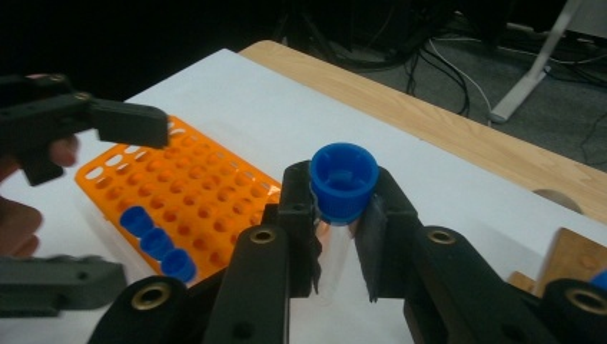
Would the part of the orange rack at x=178, y=187 be in the half of this photo touching the neighbouring image if the neighbour went on the right?
No
With 12 o'clock as straight ahead, which is closer to the direction of the orange rack at x=178, y=187 for a viewer at the camera looking where it looks: 3 o'clock or 9 o'clock?
9 o'clock
